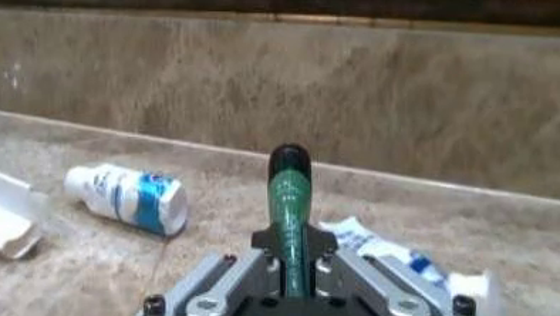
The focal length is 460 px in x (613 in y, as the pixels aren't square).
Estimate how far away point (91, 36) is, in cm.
64.8
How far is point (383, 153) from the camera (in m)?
0.502
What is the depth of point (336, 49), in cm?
50.5
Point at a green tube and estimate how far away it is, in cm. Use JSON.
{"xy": [290, 167], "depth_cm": 25.9}
